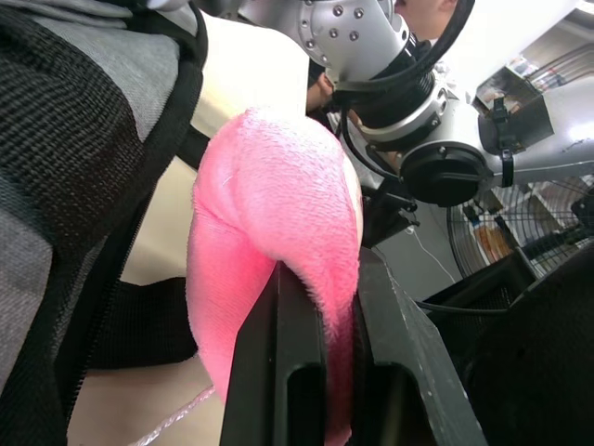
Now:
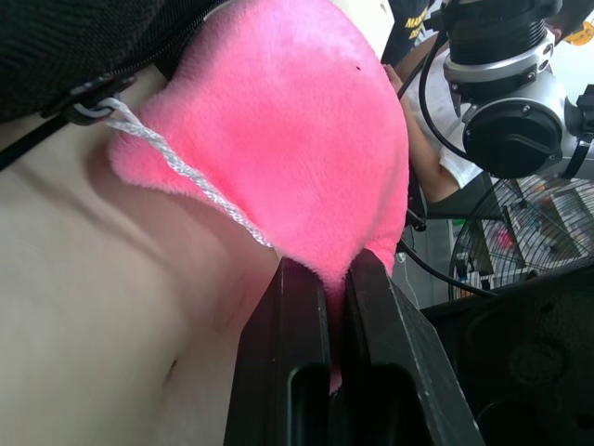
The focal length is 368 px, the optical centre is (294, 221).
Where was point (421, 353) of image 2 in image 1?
on the gripper
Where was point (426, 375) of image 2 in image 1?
on the gripper
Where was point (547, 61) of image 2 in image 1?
[449, 108]
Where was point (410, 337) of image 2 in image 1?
on the gripper
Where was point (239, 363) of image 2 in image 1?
on the gripper
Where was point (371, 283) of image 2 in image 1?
on the gripper
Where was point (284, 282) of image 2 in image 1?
on the gripper
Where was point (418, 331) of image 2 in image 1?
on the gripper
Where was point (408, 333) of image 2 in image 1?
on the gripper
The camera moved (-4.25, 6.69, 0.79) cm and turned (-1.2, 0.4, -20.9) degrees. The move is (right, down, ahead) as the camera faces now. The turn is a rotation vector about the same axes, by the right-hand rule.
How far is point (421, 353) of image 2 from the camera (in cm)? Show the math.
Match in image 1: it moves with the camera, so can't triangulate
Estimated depth ≈ 6.1 cm
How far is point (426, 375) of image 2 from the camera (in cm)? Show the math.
Match in image 1: it moves with the camera, so can't triangulate
Estimated depth ≈ 5.8 cm
